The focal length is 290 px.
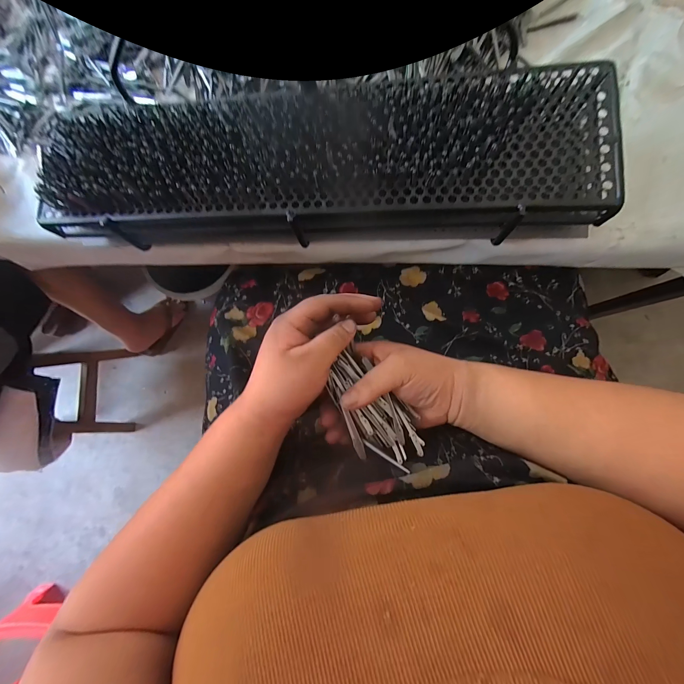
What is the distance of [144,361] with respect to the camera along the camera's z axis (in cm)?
94.2

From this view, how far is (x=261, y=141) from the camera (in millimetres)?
291

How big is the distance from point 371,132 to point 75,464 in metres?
1.19

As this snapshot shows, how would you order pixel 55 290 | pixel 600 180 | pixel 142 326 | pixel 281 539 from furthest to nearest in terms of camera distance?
pixel 142 326 → pixel 55 290 → pixel 600 180 → pixel 281 539

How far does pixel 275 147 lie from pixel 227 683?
1.314 feet

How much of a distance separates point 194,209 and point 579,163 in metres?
0.38

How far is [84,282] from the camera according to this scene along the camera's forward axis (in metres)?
0.71

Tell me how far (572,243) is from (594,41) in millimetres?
251

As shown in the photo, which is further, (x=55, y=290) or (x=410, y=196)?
(x=55, y=290)

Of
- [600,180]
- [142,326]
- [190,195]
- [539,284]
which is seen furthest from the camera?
[142,326]

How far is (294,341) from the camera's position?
23.2cm

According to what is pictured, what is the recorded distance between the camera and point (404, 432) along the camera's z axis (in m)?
0.26

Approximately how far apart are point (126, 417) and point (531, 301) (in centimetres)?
107.4

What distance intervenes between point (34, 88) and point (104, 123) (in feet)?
0.85

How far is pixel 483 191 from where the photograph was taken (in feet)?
0.91

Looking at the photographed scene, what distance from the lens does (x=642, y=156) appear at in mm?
326

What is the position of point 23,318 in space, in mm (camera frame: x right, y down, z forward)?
(-620, -45, 566)

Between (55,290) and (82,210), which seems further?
(55,290)

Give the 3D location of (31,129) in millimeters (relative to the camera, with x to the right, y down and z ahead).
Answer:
(-455, -311, 425)

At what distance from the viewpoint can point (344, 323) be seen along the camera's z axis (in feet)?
0.83

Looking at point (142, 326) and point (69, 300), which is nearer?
point (69, 300)

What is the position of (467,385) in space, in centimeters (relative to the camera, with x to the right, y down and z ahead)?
(10.6, 3.6, 24.5)

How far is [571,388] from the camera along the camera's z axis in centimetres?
23.1
